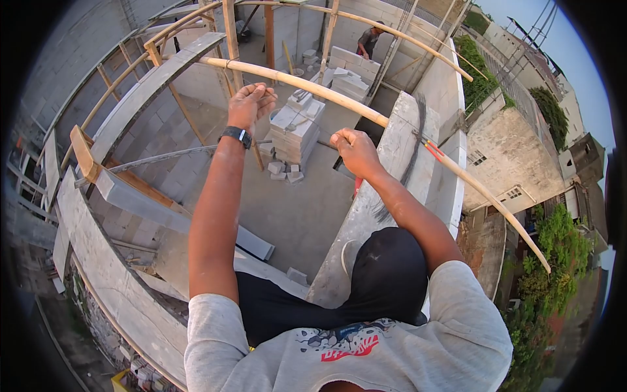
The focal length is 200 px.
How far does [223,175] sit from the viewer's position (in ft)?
1.10

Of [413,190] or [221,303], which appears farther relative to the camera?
[413,190]

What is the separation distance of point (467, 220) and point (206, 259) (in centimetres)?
832.0

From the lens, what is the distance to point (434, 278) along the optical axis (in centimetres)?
28.9

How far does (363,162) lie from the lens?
379 millimetres

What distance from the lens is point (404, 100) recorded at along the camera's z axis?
3.260ft

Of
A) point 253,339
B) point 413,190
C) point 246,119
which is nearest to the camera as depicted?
point 253,339

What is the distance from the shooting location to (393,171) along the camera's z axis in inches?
33.79

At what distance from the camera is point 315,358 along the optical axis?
0.789 ft

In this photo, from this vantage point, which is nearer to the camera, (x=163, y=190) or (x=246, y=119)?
(x=246, y=119)

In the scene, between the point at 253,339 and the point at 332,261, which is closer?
the point at 253,339

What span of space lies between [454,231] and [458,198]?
197 millimetres

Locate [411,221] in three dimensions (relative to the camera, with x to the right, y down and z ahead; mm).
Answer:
(184, 42, 344)

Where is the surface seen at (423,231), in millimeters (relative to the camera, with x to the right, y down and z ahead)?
(206, 61, 331)

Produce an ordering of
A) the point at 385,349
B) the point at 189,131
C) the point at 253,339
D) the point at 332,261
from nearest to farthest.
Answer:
the point at 385,349, the point at 253,339, the point at 332,261, the point at 189,131

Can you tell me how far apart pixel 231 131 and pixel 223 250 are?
21.4cm

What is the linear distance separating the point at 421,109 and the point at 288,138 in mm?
1418

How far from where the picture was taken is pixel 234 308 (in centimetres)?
25.1

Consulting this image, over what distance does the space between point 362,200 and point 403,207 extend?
44.7 cm

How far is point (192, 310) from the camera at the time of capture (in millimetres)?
225

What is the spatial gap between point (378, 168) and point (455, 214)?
0.87 m

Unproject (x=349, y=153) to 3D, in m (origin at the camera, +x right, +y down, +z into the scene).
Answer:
(0.072, -0.092, 0.392)

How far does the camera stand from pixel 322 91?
3.431 ft
